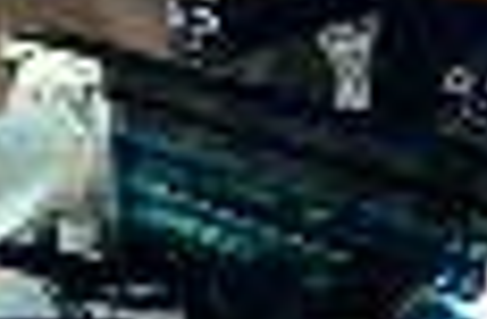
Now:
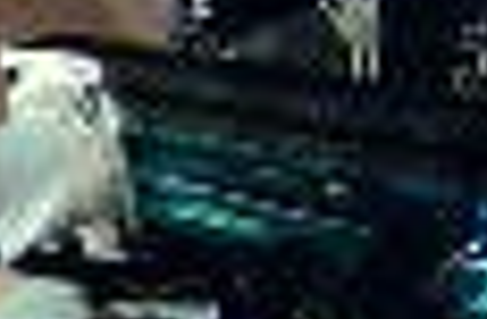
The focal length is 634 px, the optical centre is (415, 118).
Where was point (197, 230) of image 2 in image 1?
[175, 238]
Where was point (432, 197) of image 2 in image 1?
[406, 229]
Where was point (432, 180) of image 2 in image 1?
[407, 213]
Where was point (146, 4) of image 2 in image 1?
[141, 11]
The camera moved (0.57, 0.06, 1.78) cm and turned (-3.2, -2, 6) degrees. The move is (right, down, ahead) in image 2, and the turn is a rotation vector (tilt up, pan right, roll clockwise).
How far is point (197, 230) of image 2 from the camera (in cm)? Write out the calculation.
Match in image 1: (175, 238)
Lens distortion: too large to triangulate
Depth by eye ≈ 49.6 cm
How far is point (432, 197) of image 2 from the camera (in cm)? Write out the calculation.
Match in image 1: (406, 229)
Lens distortion: small
With the camera's turn undone = (406, 229) rotated by (3.2, 2, -6) degrees = (438, 192)
Parallax in x = 438 − 432 = 6 px, too small to triangulate
Depth by eye ≈ 40.2 cm
